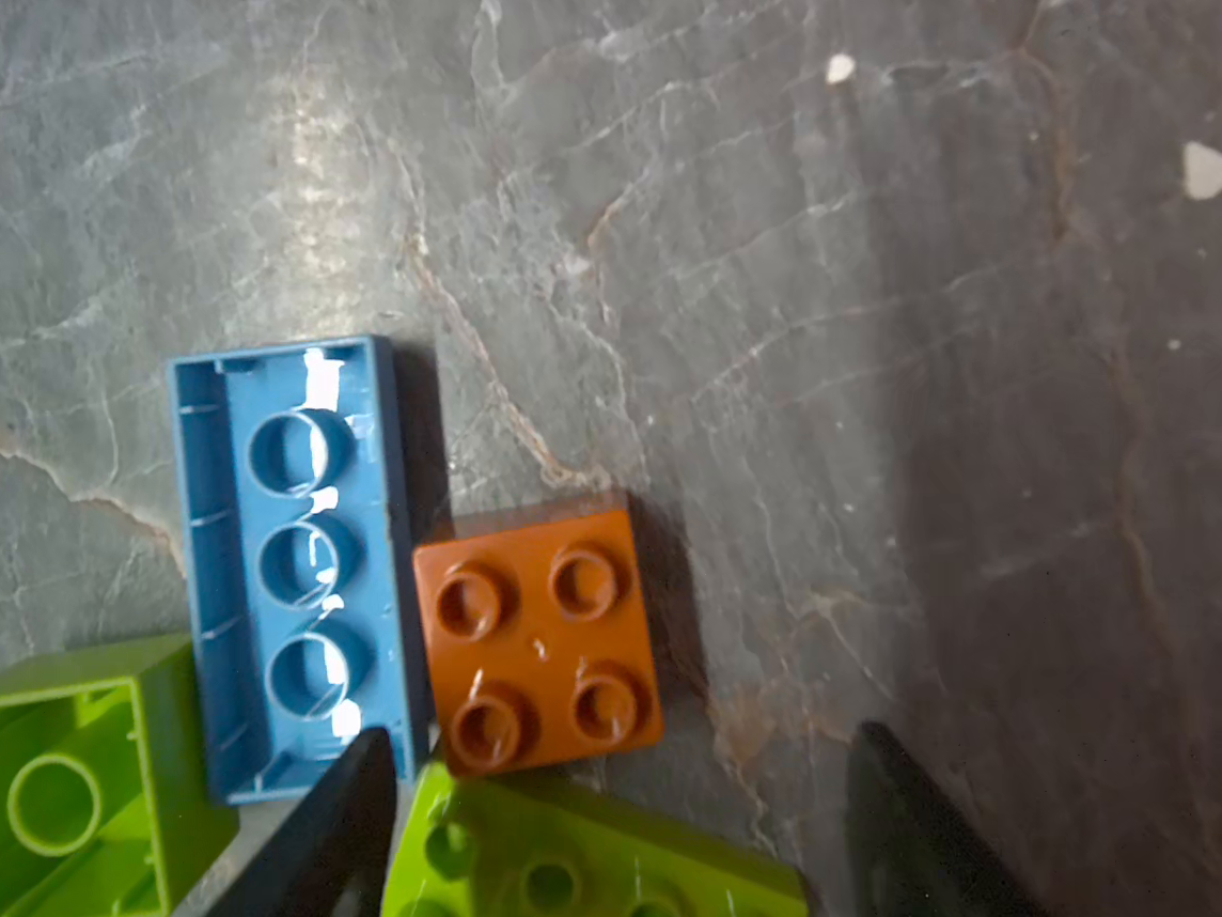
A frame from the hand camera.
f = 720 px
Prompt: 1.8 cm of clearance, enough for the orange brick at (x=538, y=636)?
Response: No

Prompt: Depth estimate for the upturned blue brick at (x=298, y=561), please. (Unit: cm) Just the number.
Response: 11.3

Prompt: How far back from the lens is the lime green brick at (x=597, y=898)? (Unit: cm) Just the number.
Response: 11.0

